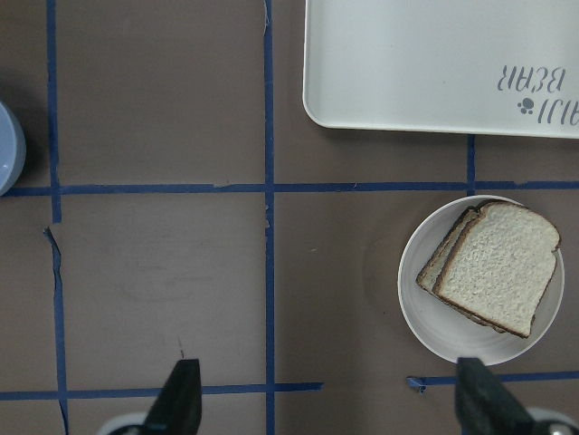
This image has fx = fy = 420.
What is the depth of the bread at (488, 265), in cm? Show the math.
Real size ≈ 13.9 cm
Edge pixels: (468, 317), (514, 204)
Size in pixels = √((514 - 468)² + (317 - 204)²) = 122 px
Distance from the camera = focal length · real size / size in pixels = 420 · 13.9 / 122 = 47.9 cm
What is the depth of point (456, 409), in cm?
14.6
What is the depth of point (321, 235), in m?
0.492
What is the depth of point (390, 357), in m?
0.506
